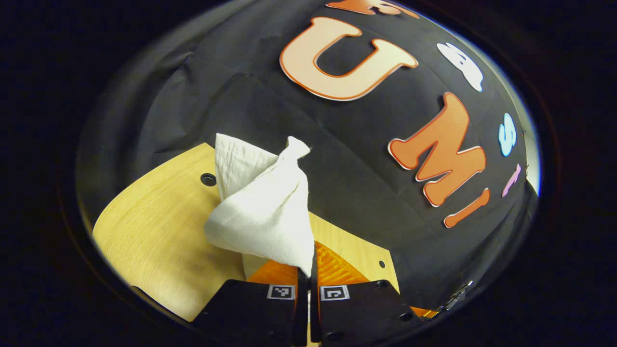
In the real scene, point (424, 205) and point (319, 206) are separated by 42.1 centimetres, point to point.
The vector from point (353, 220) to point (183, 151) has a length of 74.8 centimetres.
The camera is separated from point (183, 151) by 43.0 centimetres.
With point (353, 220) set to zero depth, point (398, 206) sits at -11.4 centimetres.
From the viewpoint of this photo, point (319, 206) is 59.7 centimetres away.
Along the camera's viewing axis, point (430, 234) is 53.4 centimetres out.
